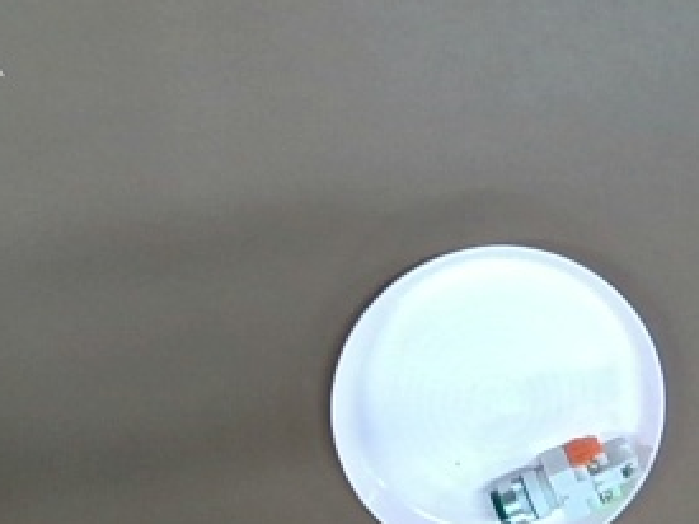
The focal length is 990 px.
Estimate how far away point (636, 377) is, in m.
0.552
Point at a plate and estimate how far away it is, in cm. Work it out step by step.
Position in the image: (502, 354)
Edges: (331, 406), (664, 406)
Span in the image = 664 - 331 = 333 px
True span ≈ 18.6 cm
Distance from the camera = focal length · true span / span in the image = 990 · 18.6 / 333 = 55.3 cm
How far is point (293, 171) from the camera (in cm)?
52.8
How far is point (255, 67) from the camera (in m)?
0.514
